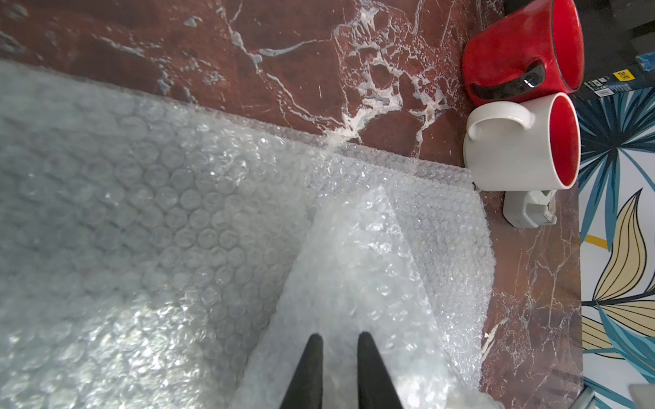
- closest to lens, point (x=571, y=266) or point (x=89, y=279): Point (x=89, y=279)
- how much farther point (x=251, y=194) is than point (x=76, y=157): 4 cm
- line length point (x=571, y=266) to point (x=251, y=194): 60 cm
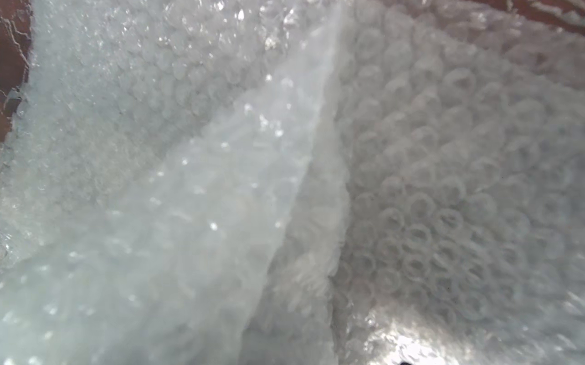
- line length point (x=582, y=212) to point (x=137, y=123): 18 cm
